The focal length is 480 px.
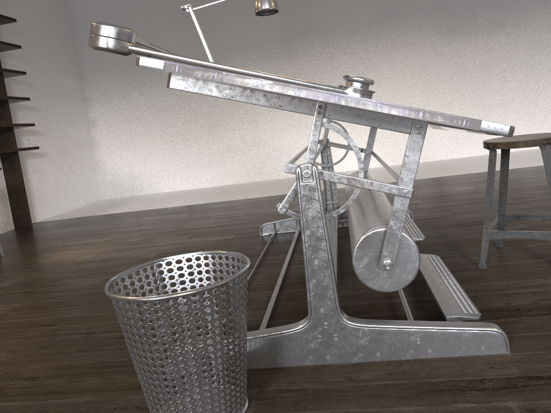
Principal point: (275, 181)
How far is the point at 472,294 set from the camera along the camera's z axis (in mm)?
1731

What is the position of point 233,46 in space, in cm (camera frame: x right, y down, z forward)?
(-56, -179, 630)

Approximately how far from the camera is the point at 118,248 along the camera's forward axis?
11.0 feet

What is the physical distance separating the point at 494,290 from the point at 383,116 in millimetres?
868

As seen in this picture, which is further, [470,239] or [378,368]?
[470,239]

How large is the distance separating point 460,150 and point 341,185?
2053mm

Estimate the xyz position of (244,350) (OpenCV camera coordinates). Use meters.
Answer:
(-0.08, 0.42, 1.18)

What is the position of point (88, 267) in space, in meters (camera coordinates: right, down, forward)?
(-1.13, 0.52, 2.89)

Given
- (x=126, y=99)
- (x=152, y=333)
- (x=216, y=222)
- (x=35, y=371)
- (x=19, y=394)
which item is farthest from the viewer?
(x=126, y=99)

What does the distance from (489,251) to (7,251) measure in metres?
3.48

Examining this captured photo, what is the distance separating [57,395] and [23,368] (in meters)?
0.31

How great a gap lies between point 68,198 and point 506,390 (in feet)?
19.1

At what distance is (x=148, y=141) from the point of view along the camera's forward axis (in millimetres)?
6621

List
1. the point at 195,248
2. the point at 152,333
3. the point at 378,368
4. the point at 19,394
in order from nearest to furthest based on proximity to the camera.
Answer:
the point at 152,333
the point at 378,368
the point at 19,394
the point at 195,248

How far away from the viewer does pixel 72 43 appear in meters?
6.53

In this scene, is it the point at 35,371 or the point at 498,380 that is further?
the point at 35,371

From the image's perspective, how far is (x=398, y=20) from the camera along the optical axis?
5986 millimetres

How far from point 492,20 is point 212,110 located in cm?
370

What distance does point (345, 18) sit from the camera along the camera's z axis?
19.9ft

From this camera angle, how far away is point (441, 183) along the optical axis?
4.29 metres

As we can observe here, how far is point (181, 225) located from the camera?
389 cm

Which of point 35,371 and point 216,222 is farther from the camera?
point 216,222

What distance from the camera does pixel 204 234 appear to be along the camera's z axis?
341cm
